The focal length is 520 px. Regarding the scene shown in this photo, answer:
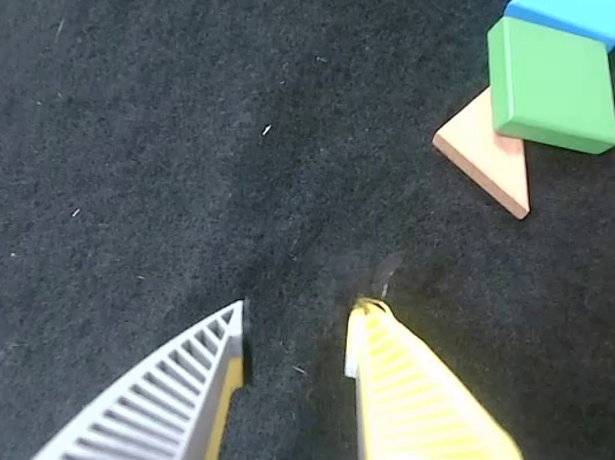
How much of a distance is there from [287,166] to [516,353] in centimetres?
8.3

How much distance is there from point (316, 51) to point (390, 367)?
10.8 centimetres

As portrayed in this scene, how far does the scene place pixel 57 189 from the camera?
0.541ft

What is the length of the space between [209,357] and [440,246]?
0.253ft

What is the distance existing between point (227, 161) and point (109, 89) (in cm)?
4.9

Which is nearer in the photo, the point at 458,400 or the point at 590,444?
the point at 458,400

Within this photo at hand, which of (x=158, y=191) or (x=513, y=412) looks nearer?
(x=513, y=412)

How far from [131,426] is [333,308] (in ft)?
0.242

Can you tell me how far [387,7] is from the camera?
17.4 centimetres

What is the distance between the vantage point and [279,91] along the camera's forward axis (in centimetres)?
16.9

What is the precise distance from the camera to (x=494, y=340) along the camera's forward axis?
0.476 ft

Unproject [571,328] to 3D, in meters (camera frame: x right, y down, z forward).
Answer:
(0.070, 0.026, 0.145)

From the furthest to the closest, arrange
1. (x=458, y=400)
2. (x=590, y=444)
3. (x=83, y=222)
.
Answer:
(x=83, y=222) > (x=590, y=444) > (x=458, y=400)

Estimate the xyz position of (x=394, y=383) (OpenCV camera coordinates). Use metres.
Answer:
(0.017, 0.030, 0.103)

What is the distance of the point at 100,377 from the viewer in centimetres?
14.9

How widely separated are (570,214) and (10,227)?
0.168 m

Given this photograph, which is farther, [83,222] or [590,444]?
[83,222]

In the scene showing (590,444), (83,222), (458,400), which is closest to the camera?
(458,400)

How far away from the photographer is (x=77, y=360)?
150 mm

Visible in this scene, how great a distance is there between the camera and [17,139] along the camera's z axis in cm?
17.0

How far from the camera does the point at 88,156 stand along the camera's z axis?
16.7 cm

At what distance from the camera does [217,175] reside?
0.163m

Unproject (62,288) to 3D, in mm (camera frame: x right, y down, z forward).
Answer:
(-75, 18, 156)
